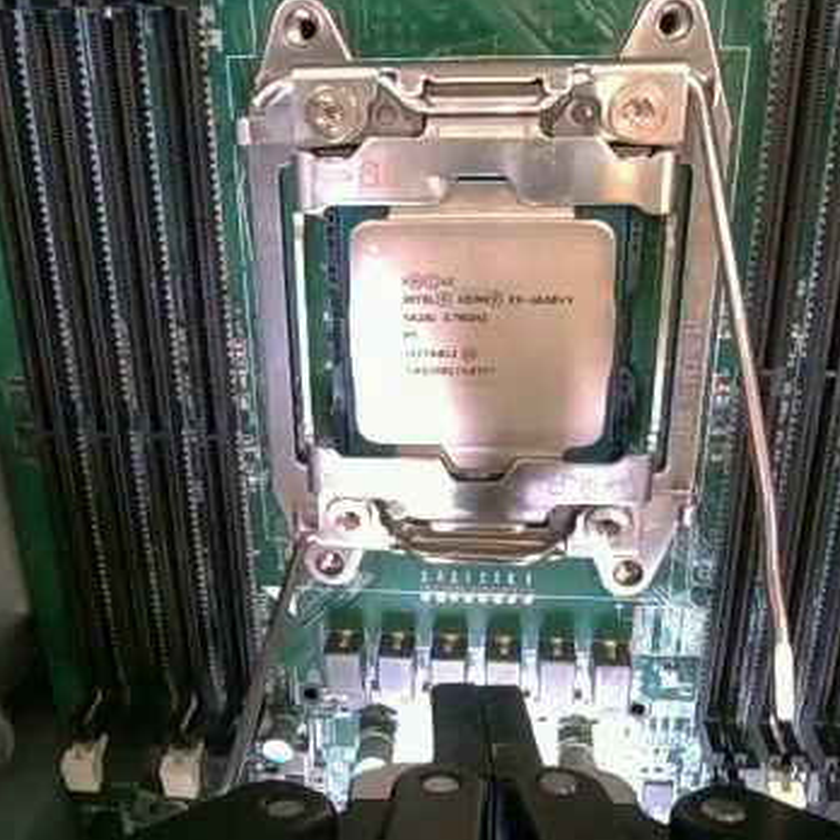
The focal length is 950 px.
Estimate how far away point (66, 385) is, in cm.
17.5
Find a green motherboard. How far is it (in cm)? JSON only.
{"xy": [426, 1], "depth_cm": 14.5}
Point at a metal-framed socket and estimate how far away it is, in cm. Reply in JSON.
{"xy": [462, 109], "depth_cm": 14.5}
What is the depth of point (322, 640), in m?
0.19
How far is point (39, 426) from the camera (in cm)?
17.6
